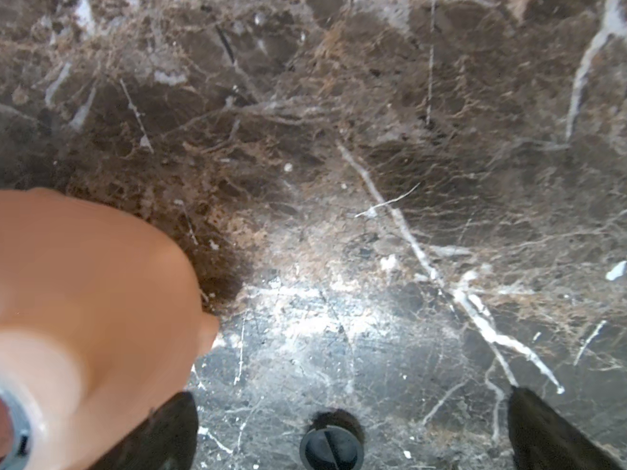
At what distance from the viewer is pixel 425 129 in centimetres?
14.4

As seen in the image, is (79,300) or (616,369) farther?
(616,369)

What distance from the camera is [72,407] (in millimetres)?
102

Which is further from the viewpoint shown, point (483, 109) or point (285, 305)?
point (285, 305)

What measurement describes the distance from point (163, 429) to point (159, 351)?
0.158ft

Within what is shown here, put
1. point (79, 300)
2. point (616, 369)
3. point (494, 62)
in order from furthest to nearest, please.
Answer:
point (616, 369) > point (494, 62) > point (79, 300)

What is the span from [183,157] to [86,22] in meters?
0.07

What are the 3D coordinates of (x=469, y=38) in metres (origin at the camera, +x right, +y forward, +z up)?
(0.070, 0.132, 0.082)

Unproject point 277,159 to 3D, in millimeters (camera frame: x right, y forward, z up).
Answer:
(-17, 161, 35)

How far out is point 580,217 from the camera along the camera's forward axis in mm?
139

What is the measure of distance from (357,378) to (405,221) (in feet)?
0.29

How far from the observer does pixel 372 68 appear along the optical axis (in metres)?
0.14

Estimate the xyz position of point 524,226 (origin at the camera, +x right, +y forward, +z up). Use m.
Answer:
(0.105, 0.145, 0.004)

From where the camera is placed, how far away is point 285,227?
0.17m

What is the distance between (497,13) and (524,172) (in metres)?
0.07

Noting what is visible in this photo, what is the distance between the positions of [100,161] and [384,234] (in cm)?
15.1

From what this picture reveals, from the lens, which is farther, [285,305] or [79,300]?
[285,305]

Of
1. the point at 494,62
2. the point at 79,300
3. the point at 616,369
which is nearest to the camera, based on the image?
the point at 79,300

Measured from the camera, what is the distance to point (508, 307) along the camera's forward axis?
0.16m

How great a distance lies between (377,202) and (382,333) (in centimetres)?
6.8

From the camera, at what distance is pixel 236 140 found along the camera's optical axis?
163 millimetres

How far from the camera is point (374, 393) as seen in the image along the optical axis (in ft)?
0.60

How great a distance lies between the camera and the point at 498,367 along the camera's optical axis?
0.540ft
